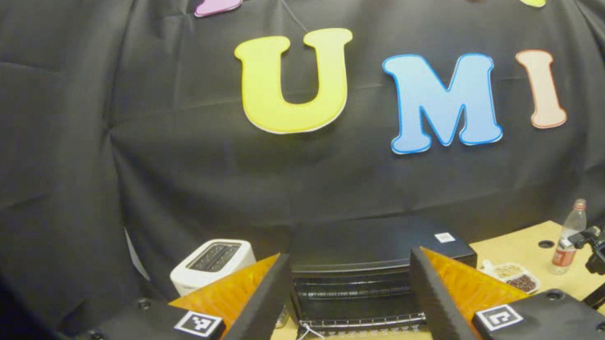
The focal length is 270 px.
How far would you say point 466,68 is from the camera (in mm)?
601

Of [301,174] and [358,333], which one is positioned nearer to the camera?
[358,333]

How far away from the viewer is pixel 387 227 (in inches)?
21.49

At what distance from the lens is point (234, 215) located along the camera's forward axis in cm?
78.1

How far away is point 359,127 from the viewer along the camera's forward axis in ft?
2.23

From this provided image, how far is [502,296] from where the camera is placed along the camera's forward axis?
0.07 metres

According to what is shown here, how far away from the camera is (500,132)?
0.61 m

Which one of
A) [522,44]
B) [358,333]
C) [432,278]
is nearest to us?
[432,278]

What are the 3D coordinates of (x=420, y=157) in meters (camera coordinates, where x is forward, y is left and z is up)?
(0.666, -0.323, 0.033)

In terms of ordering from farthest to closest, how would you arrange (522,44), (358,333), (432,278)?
1. (522,44)
2. (358,333)
3. (432,278)

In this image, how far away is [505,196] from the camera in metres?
0.64

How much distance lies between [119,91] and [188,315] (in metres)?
1.01

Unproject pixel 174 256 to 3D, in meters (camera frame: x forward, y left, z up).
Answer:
(0.839, 0.479, -0.371)

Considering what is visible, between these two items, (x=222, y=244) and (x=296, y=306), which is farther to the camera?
(x=222, y=244)

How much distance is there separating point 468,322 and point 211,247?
24.66 inches

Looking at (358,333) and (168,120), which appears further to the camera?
(168,120)

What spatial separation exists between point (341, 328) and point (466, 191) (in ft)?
1.80

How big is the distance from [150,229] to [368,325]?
78.6 centimetres

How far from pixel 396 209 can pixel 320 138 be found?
312mm

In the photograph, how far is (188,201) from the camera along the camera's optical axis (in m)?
0.80

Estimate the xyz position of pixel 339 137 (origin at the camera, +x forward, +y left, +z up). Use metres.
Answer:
(0.692, -0.099, 0.099)

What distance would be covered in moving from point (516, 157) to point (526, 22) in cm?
57.4

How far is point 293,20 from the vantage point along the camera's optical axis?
2.197 ft
